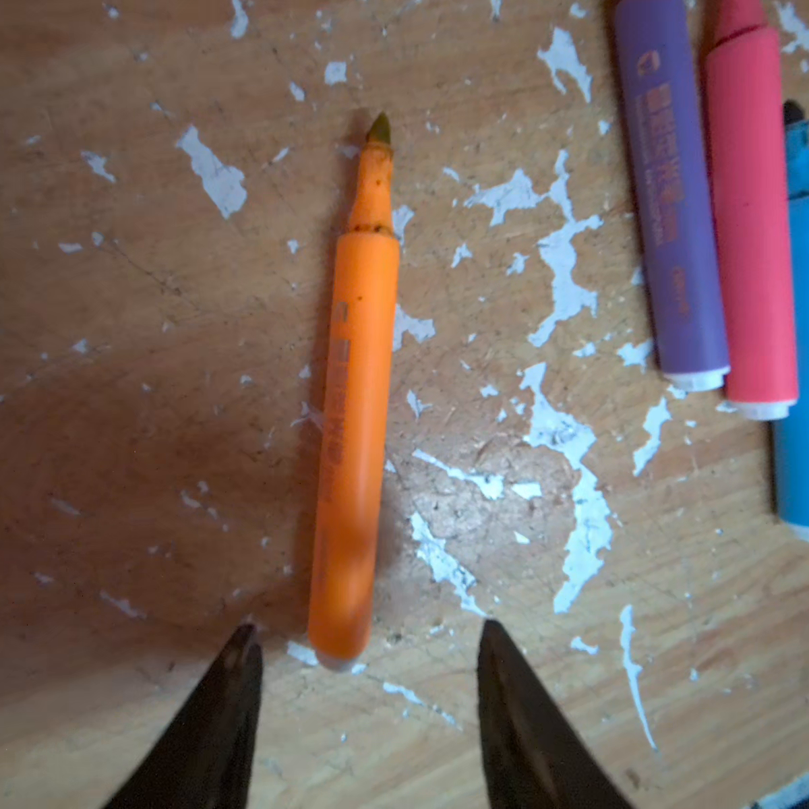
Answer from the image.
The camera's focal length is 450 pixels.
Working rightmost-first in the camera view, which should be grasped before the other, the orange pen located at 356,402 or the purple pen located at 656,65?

the purple pen

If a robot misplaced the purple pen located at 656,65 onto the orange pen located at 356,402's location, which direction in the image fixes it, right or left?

right

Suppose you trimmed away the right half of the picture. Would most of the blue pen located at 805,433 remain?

no

